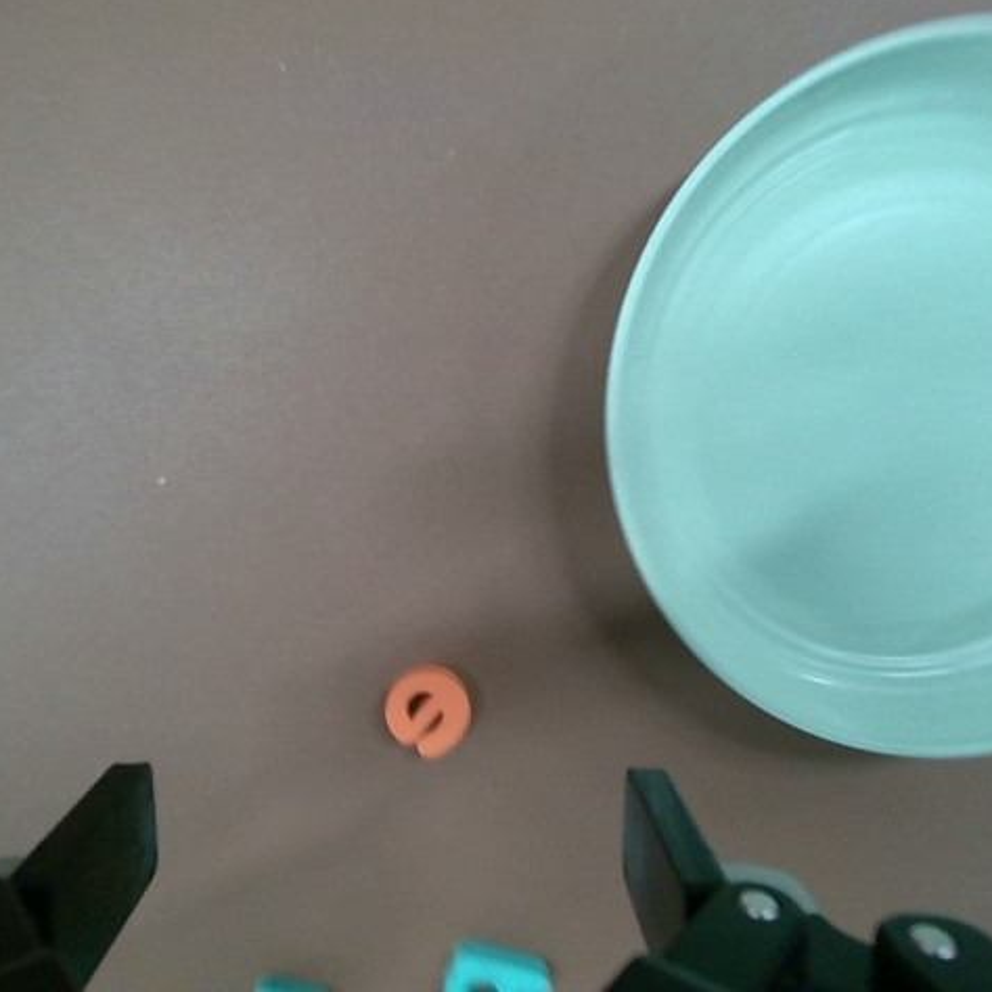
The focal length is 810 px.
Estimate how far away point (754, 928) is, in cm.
10.0
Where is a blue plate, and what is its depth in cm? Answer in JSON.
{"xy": [861, 373], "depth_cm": 24.0}
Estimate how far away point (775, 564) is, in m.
0.244
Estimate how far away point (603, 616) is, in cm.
25.4
